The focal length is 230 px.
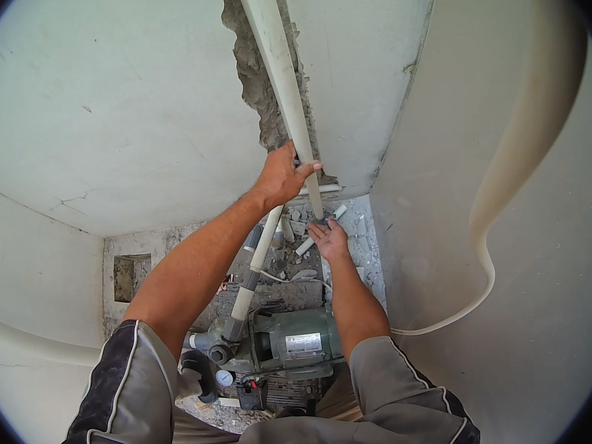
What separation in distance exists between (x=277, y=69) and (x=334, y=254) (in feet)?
1.501

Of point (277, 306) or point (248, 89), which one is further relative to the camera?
point (277, 306)

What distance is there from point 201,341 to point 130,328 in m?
0.433

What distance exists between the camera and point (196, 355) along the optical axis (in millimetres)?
676

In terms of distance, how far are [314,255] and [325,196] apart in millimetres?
202

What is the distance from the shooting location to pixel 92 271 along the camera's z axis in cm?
80.3

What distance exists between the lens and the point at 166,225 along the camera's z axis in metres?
0.853

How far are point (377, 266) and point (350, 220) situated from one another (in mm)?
182

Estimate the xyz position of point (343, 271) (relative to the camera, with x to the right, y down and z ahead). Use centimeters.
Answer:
(11.1, 11.5, 51.4)

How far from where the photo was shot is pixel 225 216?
0.998ft

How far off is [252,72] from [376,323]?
476 mm

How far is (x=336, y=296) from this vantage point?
18.36 inches

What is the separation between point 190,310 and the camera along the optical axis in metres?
0.242

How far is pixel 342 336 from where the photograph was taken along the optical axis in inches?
15.28

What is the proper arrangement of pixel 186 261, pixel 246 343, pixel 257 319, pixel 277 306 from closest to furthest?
pixel 186 261
pixel 246 343
pixel 257 319
pixel 277 306

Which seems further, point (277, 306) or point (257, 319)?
point (277, 306)

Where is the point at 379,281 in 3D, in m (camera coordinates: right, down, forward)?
(0.272, 0.195, 0.688)

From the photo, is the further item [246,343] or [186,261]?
[246,343]

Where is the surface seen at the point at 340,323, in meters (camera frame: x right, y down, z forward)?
(0.088, 0.199, 0.408)

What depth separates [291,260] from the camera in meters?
0.770

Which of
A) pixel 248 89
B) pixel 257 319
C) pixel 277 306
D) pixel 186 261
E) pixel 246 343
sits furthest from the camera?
pixel 277 306

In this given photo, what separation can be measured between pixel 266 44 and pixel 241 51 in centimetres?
10.6

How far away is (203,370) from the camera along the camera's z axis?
0.644m
